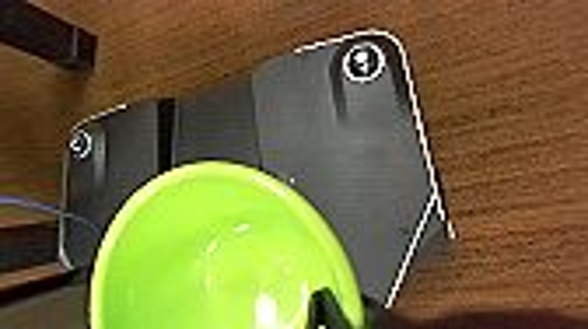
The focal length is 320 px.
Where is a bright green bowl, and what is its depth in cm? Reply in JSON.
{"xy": [222, 253], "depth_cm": 16.8}
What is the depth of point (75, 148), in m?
0.598
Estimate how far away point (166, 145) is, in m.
0.570
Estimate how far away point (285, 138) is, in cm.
46.7
